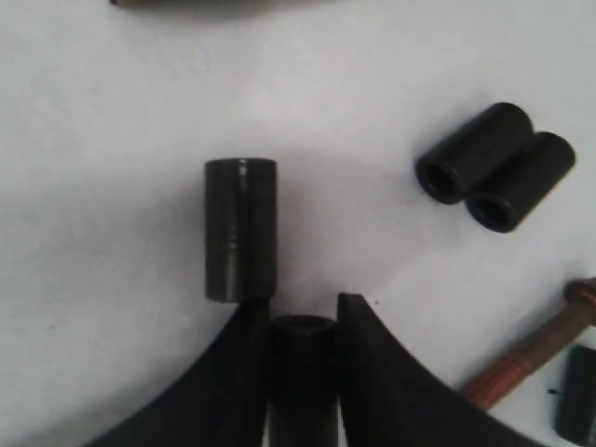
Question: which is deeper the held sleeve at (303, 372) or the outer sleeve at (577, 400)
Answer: The outer sleeve.

